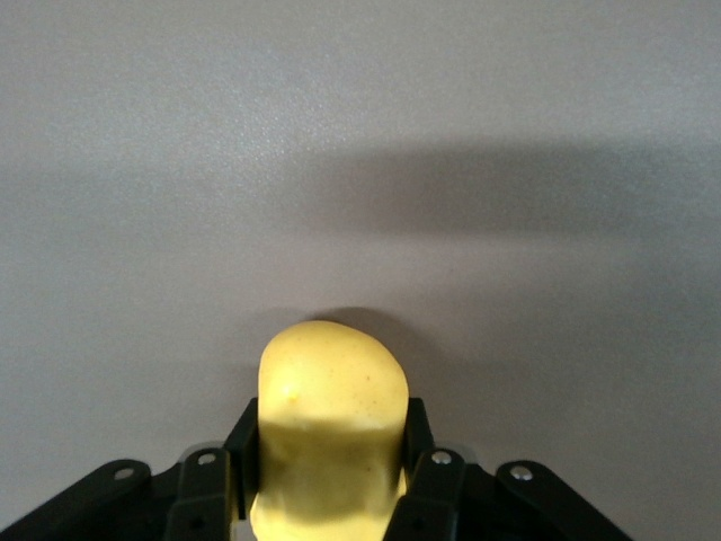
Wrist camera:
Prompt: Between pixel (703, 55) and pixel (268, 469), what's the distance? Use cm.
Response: 17.8cm

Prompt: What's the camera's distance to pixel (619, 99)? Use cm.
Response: 13.6cm

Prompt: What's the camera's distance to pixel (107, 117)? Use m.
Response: 0.153m

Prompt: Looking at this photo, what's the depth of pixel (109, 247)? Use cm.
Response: 16.4cm

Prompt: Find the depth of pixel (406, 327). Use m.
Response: 0.159m

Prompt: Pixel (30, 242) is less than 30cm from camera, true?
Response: yes

